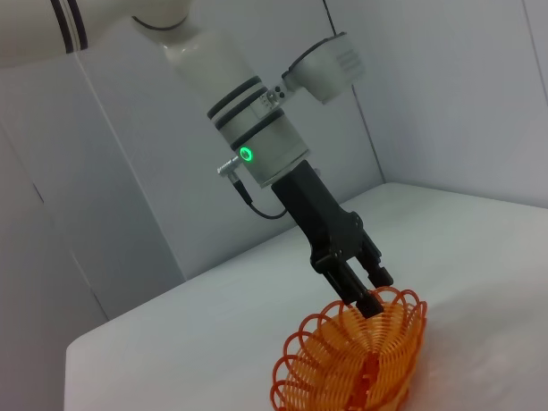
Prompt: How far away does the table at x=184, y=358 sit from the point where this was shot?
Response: 638 millimetres

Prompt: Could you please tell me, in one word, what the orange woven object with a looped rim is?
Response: Basket

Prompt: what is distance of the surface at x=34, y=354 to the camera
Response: 1174 millimetres

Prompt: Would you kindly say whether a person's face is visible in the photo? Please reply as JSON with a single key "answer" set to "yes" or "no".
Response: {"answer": "no"}

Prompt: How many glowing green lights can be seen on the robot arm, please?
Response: Just one

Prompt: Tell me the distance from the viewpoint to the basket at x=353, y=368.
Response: 475 millimetres

